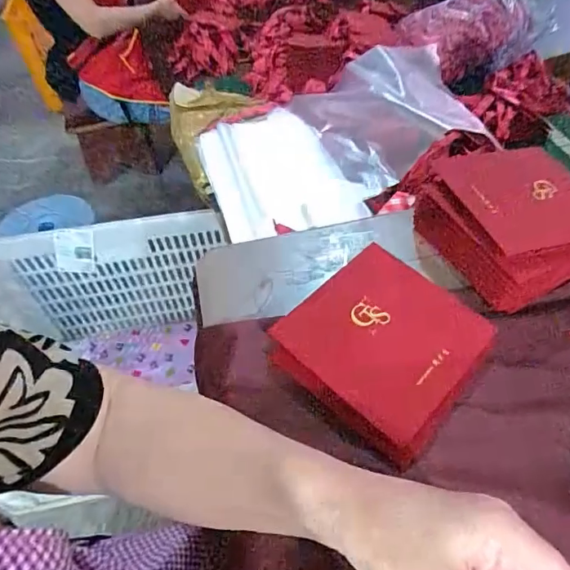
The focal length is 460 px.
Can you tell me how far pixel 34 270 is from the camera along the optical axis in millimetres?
1132

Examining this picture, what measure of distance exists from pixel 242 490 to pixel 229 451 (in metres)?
0.02

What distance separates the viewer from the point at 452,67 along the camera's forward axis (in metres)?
1.05

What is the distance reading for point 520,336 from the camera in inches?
15.18

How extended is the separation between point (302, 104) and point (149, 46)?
648mm

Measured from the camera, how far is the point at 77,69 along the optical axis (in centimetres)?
154.6

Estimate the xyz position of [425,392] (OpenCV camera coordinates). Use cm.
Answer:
(10.9, 8.2, 35.0)

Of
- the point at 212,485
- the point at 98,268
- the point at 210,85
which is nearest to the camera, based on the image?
the point at 212,485

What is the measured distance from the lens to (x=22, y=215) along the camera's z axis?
52.68 inches

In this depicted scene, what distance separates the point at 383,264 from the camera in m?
0.41

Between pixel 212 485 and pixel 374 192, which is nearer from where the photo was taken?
pixel 212 485

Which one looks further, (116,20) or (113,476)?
(116,20)

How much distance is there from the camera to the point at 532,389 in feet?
1.17

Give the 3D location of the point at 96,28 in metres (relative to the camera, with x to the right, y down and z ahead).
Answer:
(-0.554, -0.761, 1.396)

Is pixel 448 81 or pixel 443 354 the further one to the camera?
pixel 448 81

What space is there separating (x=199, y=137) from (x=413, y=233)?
2.381 ft

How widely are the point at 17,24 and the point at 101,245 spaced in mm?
1360

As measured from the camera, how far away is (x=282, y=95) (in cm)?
113.2

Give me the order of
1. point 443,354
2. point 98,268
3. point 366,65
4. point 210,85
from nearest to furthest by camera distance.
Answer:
point 443,354, point 366,65, point 98,268, point 210,85

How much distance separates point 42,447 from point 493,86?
1.11 m

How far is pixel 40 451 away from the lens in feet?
0.94

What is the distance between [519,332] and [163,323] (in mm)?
1074

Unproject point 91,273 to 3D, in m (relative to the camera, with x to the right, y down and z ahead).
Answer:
(-0.467, -0.031, 1.169)
